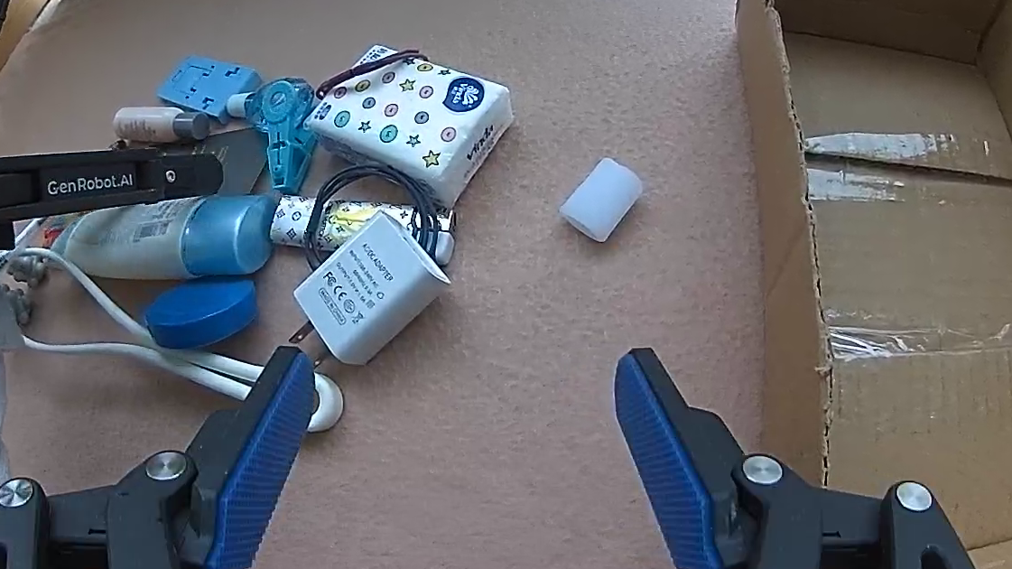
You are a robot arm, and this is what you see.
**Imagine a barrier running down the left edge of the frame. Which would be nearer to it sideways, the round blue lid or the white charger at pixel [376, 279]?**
the round blue lid

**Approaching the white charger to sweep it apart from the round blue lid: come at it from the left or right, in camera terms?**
left

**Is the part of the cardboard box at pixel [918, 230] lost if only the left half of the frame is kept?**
yes

